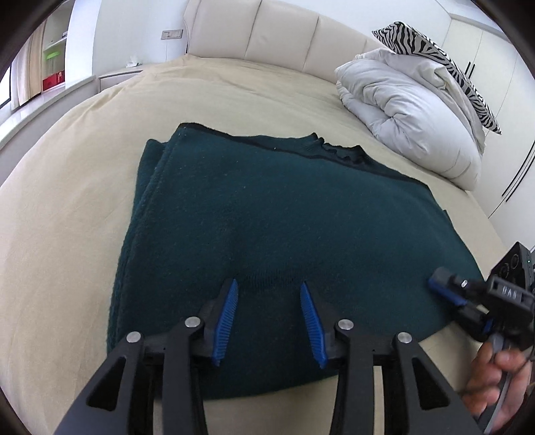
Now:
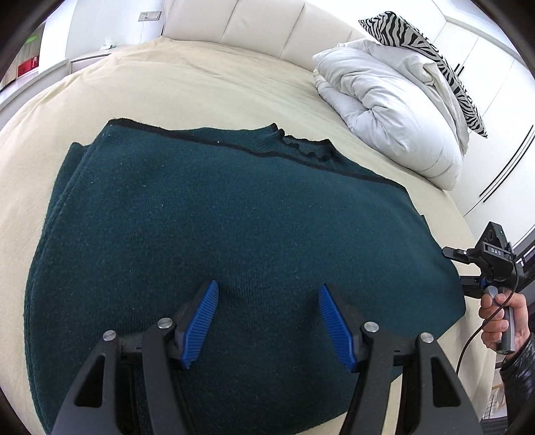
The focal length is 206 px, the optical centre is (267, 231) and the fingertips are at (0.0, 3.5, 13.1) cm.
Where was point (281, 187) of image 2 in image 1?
[326, 184]
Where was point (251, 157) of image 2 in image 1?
[303, 159]
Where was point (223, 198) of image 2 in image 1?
[283, 192]
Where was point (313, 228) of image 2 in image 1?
[351, 219]
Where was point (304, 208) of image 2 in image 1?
[344, 201]
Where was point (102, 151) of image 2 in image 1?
[182, 147]
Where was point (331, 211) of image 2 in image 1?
[366, 203]
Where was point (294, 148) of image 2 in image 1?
[333, 153]
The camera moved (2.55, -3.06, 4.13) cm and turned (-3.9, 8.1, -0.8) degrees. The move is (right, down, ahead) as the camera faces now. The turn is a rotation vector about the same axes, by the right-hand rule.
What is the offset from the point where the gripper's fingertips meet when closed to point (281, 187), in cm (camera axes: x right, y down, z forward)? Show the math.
Match in image 1: (326, 184)
Lens distortion: too large to triangulate
Estimated depth ≈ 16.8 cm
Right of the camera = (x - centre x) * depth / focal length = (281 - 267) * 16.8 / 206 = 1.1 cm
Down from the camera = (y - centre y) * depth / focal length = (187 - 231) * 16.8 / 206 = -3.6 cm
Offset = (right, down, depth) - fingertips = (1.1, -3.6, 16.8) - (0.0, 3.5, 13.1) = (1.1, -7.1, 3.7) cm
Between the fingers? no
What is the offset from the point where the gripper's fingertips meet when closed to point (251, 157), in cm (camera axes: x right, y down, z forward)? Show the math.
Match in image 1: (303, 159)
Lens distortion: too large to triangulate
Estimated depth ≈ 18.2 cm
Right of the camera ≈ -1.4 cm
Down from the camera ≈ -6.8 cm
Offset = (right, down, depth) - fingertips = (-1.4, -6.8, 18.2) - (0.0, 3.5, 13.1) = (-1.4, -10.3, 5.1) cm
Between the fingers? no
